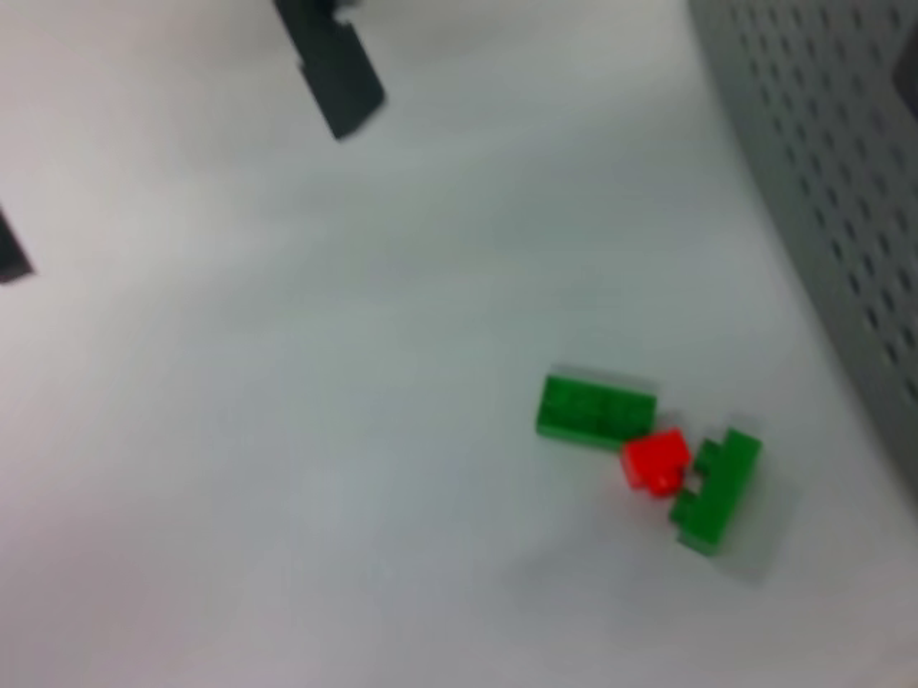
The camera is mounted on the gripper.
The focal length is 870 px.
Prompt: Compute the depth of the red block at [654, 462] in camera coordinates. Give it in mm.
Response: 232 millimeters

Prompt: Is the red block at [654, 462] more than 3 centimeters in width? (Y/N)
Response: N

